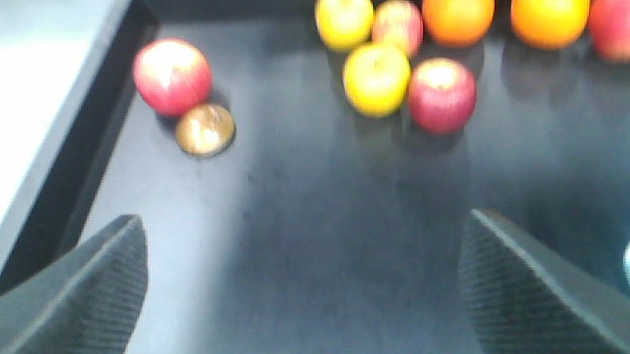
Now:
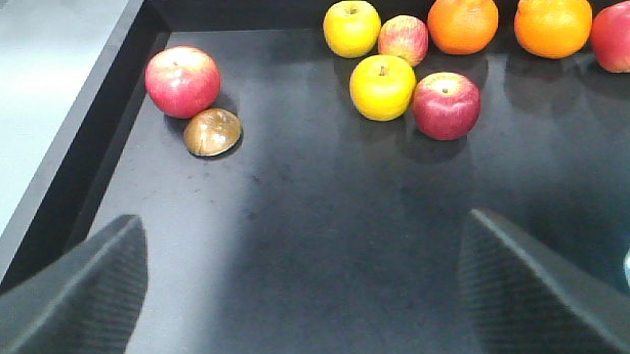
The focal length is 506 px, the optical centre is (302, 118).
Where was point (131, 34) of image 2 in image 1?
[119, 29]
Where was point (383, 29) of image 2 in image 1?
[377, 17]
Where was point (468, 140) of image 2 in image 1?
[465, 132]
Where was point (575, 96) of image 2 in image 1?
[573, 84]
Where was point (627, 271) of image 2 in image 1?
[626, 267]
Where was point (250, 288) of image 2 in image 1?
[246, 289]
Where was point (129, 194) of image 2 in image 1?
[121, 195]
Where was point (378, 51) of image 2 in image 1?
[372, 41]
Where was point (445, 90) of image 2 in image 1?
[440, 82]
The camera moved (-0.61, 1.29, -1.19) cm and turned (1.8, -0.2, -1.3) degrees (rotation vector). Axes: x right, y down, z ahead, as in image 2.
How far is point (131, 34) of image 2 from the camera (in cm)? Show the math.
In image 1: (119, 29)
Lens distortion: small
With the camera's turn undone = (119, 29) rotated by (-1.8, 0.2, 1.3) degrees = (124, 41)
Disparity in x = 124 − 131 = -7 px, too small to triangulate
Depth by eye ≈ 72.1 cm
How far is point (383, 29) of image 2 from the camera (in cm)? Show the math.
In image 1: (377, 17)
Lens distortion: small
With the camera's turn undone = (377, 17) rotated by (-1.8, 0.2, 1.3) degrees = (380, 35)
Disparity in y = 35 − 29 = 6 px, too small to triangulate
Depth by eye ≈ 69.1 cm
